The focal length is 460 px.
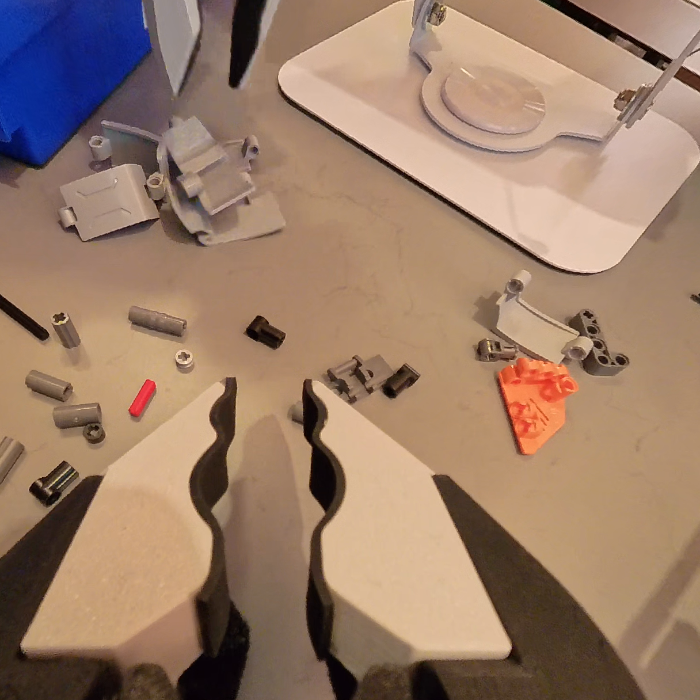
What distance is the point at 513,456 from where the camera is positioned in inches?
7.79

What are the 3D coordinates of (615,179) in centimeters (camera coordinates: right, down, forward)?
(14.4, -8.9, 31.4)

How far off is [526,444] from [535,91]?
9.22 inches

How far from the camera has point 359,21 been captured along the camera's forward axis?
1.198ft

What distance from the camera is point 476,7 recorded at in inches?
16.29

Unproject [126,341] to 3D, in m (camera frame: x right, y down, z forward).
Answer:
(-0.096, -0.002, 0.188)

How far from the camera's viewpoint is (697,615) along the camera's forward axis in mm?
176

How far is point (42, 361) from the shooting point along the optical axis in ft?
0.570

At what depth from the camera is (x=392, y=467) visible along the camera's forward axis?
0.096m

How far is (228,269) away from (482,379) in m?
0.126

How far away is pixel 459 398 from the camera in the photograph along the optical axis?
0.208 m

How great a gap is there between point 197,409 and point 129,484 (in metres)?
0.031

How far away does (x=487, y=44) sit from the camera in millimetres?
376

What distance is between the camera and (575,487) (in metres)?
0.196

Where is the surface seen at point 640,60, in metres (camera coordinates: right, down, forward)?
(0.195, -0.193, 0.407)
